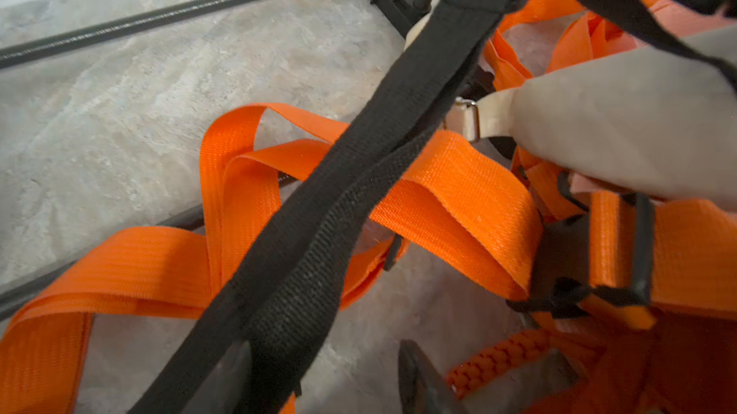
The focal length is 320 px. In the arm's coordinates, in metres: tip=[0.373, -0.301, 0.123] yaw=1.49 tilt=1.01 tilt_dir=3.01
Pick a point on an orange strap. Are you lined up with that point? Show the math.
Orange strap: pixel (458, 205)
Where the gripper would land, going straight down: (325, 352)
Gap right in the image ≈ 0.059 m
Gap up in the image ≈ 0.054 m
Image right, in the arm's axes = (cos(yaw), sin(yaw)) = (cos(1.49), sin(1.49)) = (0.081, 0.997)
Image up, in the arm's axes = (-sin(yaw), cos(yaw)) = (-0.997, 0.081)
Move = gap right × image right + gap up × image up = 0.059 × (0.081, 0.997) + 0.054 × (-0.997, 0.081) = (-0.049, 0.063) m
Target = tip + move = (0.373, -0.301) + (-0.049, 0.063) = (0.324, -0.238) m
Length of the move = √((-0.049)² + 0.063²) = 0.080 m
Lined up (within 0.02 m)? 0.080 ≥ 0.02, so no
